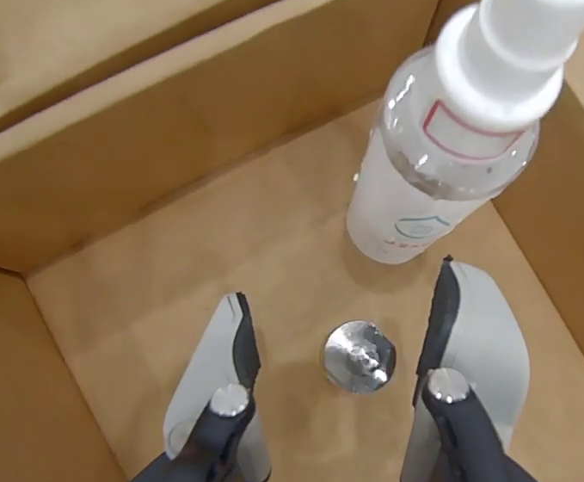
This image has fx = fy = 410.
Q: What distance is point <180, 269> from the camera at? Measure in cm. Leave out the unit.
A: 19.3
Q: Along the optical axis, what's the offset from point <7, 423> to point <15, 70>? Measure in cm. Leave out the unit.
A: 8.6
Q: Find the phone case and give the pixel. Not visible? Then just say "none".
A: none
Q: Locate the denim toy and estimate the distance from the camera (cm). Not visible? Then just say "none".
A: none
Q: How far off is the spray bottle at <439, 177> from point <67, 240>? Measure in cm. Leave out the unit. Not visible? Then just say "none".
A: 15.9
